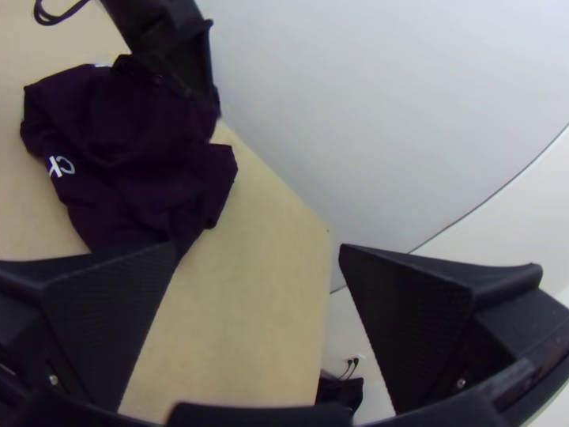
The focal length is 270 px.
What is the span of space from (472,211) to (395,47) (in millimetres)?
530

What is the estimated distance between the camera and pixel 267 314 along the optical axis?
365 mm

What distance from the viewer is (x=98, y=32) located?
0.367m

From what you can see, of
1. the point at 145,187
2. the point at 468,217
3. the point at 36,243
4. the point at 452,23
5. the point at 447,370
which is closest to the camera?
the point at 447,370

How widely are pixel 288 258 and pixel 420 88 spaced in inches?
19.14

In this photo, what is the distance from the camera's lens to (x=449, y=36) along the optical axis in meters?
0.443

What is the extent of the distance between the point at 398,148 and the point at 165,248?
2.143 ft

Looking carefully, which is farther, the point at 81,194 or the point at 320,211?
the point at 320,211

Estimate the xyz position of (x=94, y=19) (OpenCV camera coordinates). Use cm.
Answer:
(-41.7, -42.0, 37.2)

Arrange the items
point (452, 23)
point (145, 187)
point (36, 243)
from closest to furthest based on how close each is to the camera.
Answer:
point (36, 243), point (145, 187), point (452, 23)

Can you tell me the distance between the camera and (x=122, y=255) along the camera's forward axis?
66 mm

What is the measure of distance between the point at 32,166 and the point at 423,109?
0.742 m

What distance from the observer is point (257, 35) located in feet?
1.722

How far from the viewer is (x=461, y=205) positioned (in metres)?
0.684

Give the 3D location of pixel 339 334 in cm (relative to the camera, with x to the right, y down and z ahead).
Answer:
(25.4, 54.9, 113.1)

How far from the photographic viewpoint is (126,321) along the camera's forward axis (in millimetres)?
66

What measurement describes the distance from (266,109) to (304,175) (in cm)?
19.8

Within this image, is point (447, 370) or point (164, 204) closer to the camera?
point (447, 370)

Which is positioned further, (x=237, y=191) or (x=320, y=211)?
(x=320, y=211)

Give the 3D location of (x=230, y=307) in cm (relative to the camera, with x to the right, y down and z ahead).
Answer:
(-6.6, 12.0, 32.6)

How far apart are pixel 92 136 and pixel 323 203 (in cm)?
61.2

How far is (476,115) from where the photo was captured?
1.757 feet

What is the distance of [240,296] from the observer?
1.141 ft
